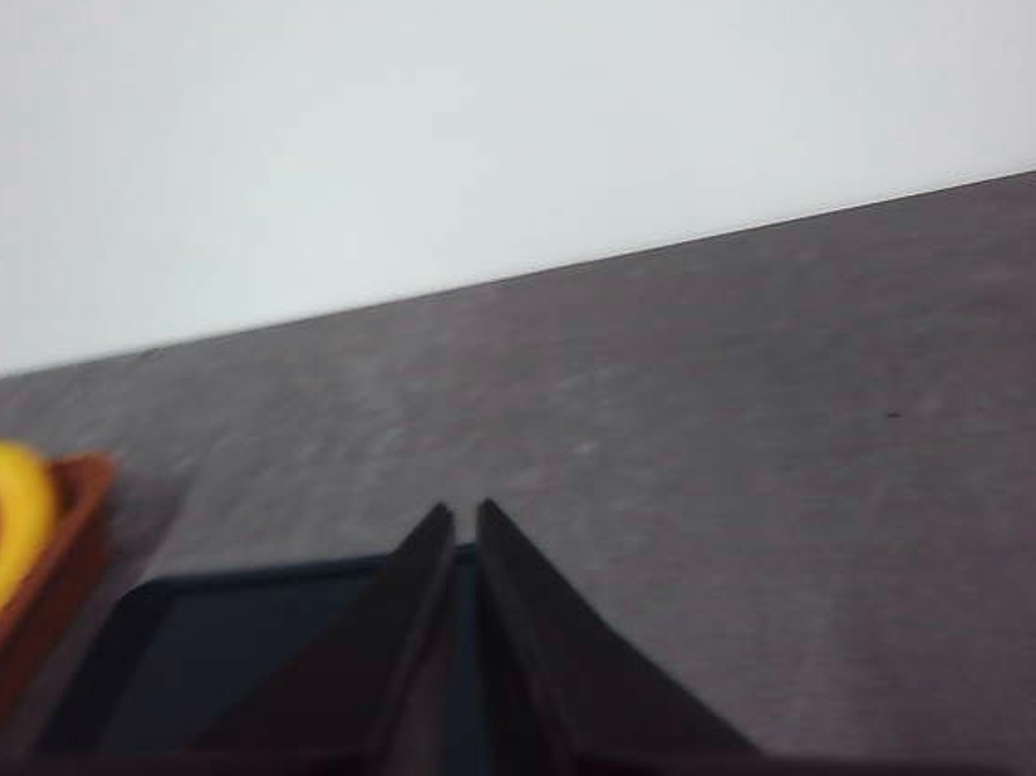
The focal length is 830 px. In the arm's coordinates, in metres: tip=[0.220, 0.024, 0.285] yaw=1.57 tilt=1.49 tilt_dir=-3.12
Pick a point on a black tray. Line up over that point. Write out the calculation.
Black tray: at (223, 647)
Spot straight below the gripper: below the image
Gap right in the image ≈ -0.220 m
Gap up in the image ≈ 0.257 m
Image right, in the arm's axes = (cos(yaw), sin(yaw)) = (cos(1.57), sin(1.57)) = (0.001, 1.000)
Image up, in the arm's axes = (-sin(yaw), cos(yaw)) = (-1.000, 0.001)
Move = gap right * image right + gap up * image up = -0.220 * (0.001, 1.000) + 0.257 * (-1.000, 0.001) = (-0.257, -0.220) m
Goal = tip + move = (0.220, 0.024) + (-0.257, -0.220) = (-0.037, -0.196) m
Distance to move = sqrt((-0.257)^2 + (-0.220)^2) = 0.338 m
Lined up before the move (within 0.02 m)? 0.338 >= 0.02, so no
